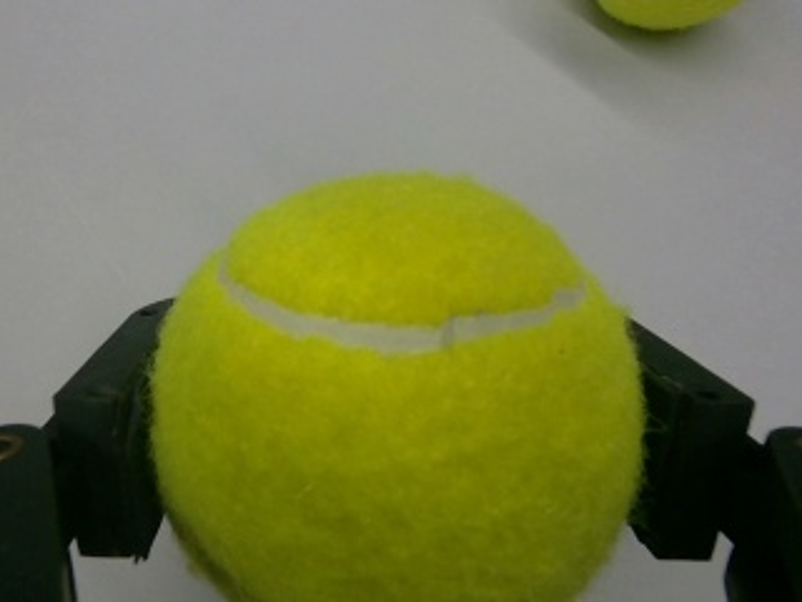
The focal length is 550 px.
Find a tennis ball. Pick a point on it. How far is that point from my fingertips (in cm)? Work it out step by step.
Where the fingertips would meet: pixel (370, 332), depth ≈ 11.2 cm
Tennis ball: pixel (397, 395), depth ≈ 5.3 cm
Forward = object depth - fingertip depth = 5.3 - 11.2 = -5.9 cm
Right of the fingertips ≈ -0.2 cm
Down from the fingertips ≈ 0.3 cm
Straight-line distance = sqrt(forward^2 + right^2 + down^2) = sqrt((-5.9)^2 + (-0.2)^2 + 0.3^2) = 5.9 cm
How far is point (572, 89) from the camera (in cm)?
18.6
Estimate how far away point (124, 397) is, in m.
0.07
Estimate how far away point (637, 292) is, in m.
0.15
